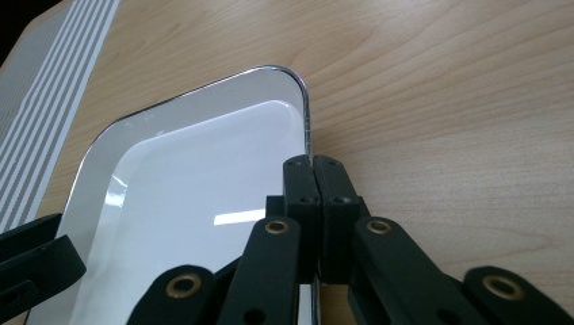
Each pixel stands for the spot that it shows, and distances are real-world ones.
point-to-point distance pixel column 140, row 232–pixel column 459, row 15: 22 centimetres
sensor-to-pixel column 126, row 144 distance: 21 centimetres
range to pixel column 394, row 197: 13 centimetres
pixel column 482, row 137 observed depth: 13 centimetres
